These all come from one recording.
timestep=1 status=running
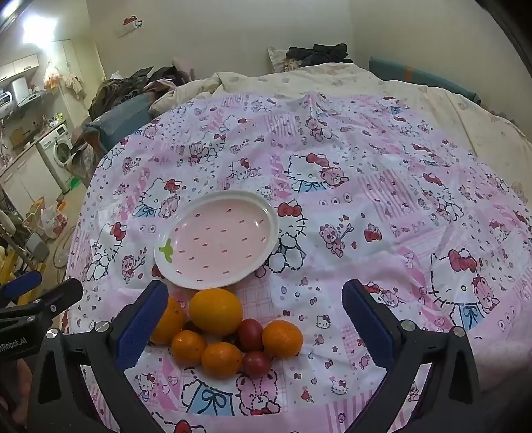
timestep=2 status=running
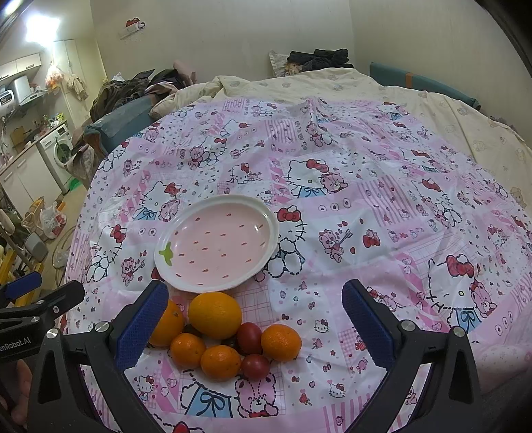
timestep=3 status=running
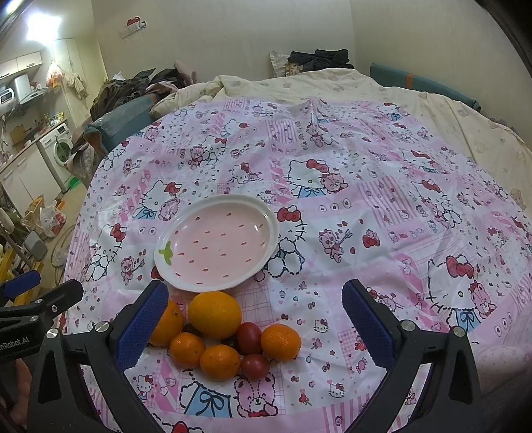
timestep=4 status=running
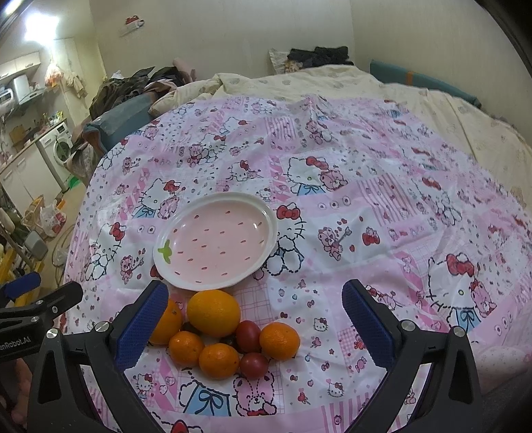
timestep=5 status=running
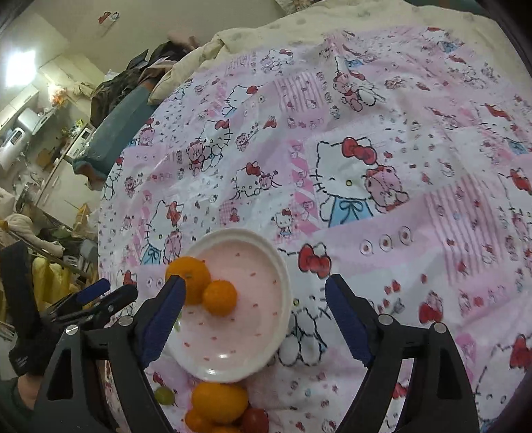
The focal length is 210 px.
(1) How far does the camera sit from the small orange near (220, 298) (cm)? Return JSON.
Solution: {"result_cm": 22.7}
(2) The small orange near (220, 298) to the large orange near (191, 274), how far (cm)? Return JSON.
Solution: {"result_cm": 5.0}
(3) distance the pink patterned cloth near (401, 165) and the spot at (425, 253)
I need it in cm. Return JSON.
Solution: {"result_cm": 10.5}
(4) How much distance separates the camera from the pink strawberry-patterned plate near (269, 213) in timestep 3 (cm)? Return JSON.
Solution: {"result_cm": 33.5}
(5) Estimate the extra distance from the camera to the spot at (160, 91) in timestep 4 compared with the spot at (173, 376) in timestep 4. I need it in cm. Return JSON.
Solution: {"result_cm": 61.1}
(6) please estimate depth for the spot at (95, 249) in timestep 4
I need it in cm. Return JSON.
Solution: {"result_cm": 30.6}
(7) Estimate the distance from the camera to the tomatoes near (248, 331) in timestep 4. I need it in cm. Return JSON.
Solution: {"result_cm": 20.6}
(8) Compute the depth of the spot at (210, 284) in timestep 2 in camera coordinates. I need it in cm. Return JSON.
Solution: {"result_cm": 26.3}
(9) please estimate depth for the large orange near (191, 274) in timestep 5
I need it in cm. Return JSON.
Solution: {"result_cm": 24.3}
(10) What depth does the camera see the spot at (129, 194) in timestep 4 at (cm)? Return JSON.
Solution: {"result_cm": 40.8}
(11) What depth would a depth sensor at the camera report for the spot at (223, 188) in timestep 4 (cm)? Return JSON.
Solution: {"result_cm": 41.3}
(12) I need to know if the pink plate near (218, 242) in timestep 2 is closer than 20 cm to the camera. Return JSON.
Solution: {"result": false}
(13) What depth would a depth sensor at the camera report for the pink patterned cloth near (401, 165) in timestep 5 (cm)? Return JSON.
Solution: {"result_cm": 20.6}
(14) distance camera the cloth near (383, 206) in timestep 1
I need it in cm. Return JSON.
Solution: {"result_cm": 31.0}
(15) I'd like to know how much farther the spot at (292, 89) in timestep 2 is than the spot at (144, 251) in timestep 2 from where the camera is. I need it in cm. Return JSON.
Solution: {"result_cm": 71.1}
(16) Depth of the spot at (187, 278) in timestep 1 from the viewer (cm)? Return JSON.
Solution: {"result_cm": 26.2}
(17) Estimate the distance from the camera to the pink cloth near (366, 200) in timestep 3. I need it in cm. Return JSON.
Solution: {"result_cm": 34.3}
